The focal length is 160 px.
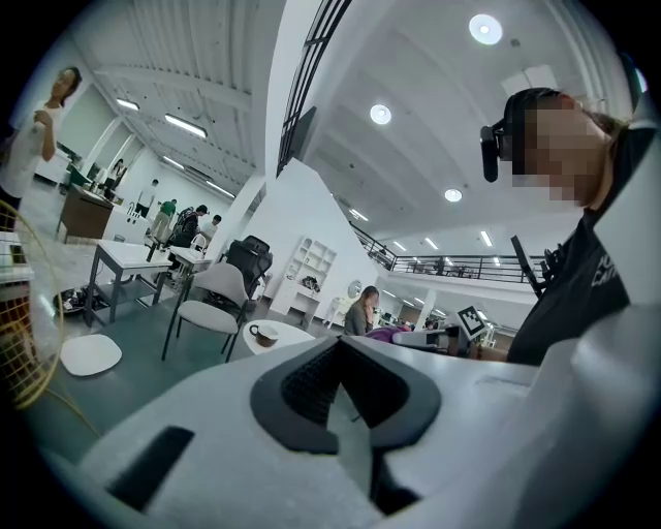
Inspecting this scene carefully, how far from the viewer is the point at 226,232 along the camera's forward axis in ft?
7.354

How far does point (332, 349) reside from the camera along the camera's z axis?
0.095 meters

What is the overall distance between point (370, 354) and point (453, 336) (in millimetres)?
251

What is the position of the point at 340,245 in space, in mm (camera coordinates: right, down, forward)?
(129, -399, 3636)

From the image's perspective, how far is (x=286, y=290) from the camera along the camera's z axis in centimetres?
300.2

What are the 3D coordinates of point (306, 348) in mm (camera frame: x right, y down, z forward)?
(-17, 52, 86)

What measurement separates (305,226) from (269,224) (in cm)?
79.6

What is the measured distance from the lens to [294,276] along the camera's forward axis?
10.751 feet

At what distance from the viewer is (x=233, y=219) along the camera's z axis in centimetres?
229.8

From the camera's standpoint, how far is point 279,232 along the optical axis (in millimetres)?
3233

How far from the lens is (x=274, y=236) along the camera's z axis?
10.490 feet

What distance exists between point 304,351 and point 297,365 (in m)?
0.015

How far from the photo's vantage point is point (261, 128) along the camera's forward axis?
1402mm

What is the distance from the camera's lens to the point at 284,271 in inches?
126.41

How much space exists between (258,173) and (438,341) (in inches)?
127.56

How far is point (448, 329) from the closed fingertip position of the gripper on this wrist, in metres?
0.247

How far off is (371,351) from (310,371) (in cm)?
3.6

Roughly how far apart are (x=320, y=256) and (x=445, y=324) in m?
3.295

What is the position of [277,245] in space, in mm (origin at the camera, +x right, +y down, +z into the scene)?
(-1229, -363, 3202)
